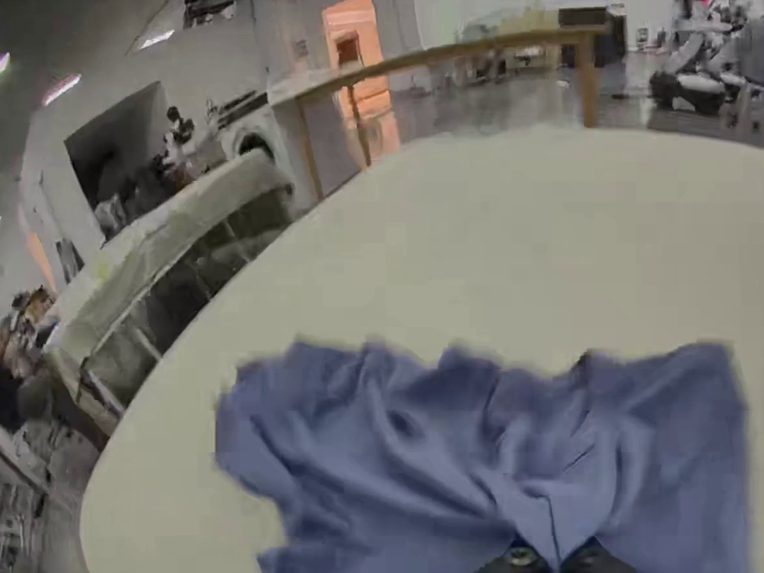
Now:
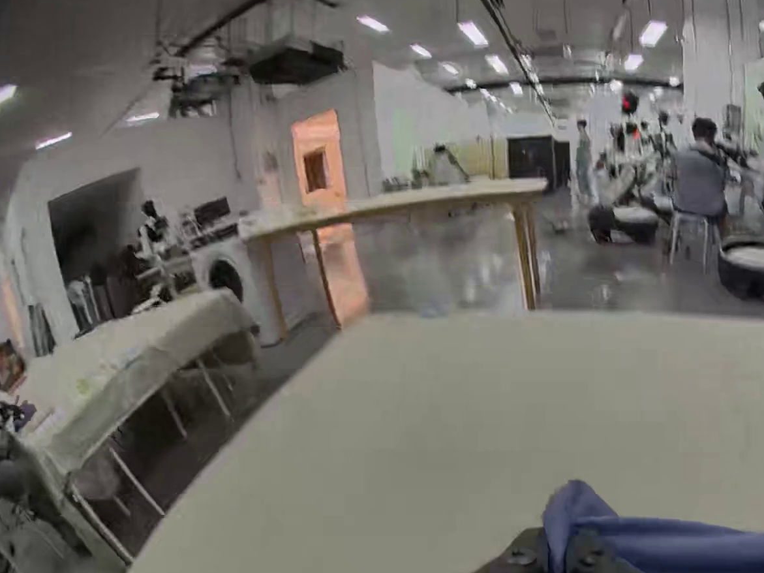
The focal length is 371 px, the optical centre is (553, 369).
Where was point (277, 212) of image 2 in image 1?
[309, 78]
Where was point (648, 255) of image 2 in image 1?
[712, 125]
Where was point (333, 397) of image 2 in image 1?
[367, 205]
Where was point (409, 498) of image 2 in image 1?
[452, 279]
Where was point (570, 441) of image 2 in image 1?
[660, 227]
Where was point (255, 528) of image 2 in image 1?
[257, 338]
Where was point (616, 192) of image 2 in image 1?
[681, 57]
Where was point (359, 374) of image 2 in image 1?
[400, 184]
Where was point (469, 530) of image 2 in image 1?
[532, 308]
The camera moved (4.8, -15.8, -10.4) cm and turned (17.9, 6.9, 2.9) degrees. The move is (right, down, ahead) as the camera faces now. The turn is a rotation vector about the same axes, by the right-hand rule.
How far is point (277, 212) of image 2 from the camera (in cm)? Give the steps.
In image 1: (309, 78)
Lens distortion: too large to triangulate
Estimated depth ≈ 180.8 cm
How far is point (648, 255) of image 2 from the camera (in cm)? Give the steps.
In image 1: (712, 125)
Lens distortion: too large to triangulate
Estimated depth ≈ 333.3 cm
